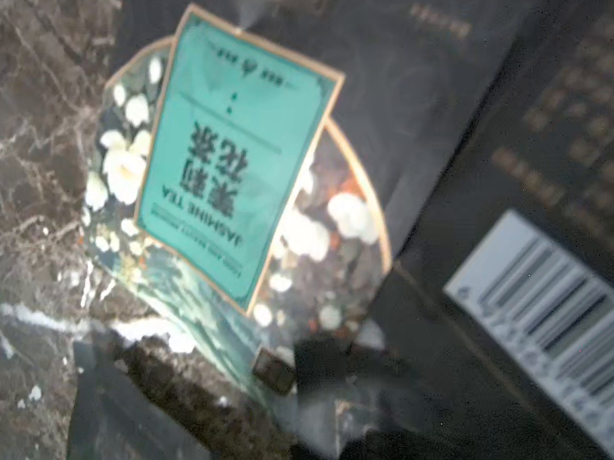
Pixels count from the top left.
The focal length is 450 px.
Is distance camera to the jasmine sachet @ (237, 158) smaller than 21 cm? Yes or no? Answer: Yes
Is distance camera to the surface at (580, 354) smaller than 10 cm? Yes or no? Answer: Yes
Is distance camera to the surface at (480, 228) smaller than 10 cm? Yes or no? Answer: Yes
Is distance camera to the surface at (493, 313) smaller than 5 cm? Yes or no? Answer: No
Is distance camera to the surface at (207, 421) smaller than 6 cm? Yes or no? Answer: No
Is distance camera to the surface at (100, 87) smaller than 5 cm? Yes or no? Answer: No
